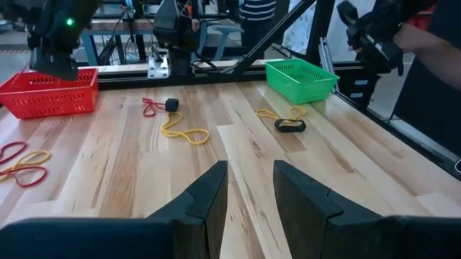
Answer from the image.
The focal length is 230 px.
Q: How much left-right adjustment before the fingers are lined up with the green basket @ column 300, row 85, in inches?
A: right: 5.1
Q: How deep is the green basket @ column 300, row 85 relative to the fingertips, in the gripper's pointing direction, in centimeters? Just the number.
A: 39.0
